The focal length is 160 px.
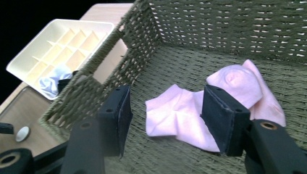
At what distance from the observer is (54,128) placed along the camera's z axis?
0.187 m

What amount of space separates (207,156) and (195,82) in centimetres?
12.0

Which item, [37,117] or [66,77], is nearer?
[66,77]

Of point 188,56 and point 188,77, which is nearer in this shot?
point 188,77

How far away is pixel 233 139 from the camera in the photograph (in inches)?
2.85

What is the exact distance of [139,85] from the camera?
1.020 feet

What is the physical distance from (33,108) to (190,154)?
0.409 m

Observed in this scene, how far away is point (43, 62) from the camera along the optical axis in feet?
1.410

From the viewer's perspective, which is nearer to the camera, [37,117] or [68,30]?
[37,117]

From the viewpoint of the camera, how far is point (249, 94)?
20.0cm

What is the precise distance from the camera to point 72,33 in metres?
0.476

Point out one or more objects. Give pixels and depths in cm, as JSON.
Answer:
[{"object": "woven olive basket", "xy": [224, 25], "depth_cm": 24.4}, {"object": "white sock", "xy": [54, 82], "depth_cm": 32.5}, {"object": "cream divided organiser", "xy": [61, 40], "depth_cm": 46.2}]

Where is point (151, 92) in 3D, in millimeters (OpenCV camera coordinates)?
(-2, 12, 293)

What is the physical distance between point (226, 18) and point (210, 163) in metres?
0.206

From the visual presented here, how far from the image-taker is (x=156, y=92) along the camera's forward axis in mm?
290

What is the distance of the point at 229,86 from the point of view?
0.214m

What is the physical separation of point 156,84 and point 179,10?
0.135 metres

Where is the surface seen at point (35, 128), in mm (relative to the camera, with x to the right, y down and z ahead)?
(-276, 98, 365)
